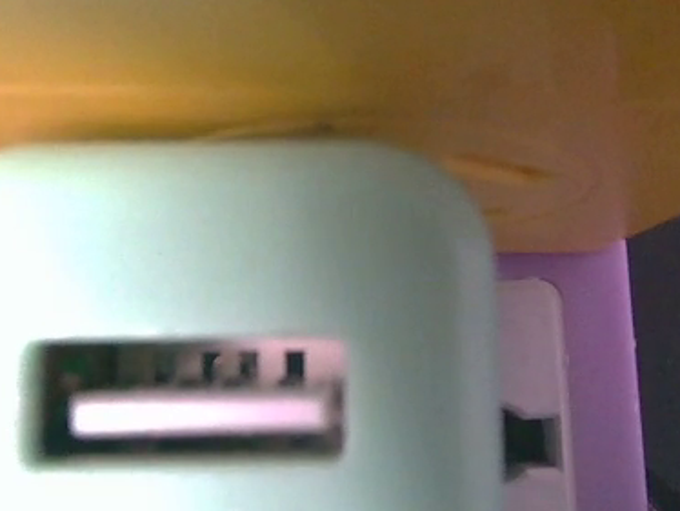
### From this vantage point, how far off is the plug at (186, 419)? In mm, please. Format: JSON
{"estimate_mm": 48}

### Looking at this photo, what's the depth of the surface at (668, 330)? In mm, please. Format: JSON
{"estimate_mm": 101}

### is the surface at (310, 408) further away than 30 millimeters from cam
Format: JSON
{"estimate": true}

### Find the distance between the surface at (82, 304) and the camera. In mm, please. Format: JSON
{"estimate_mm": 46}

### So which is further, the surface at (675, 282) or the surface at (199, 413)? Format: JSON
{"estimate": "surface at (675, 282)"}

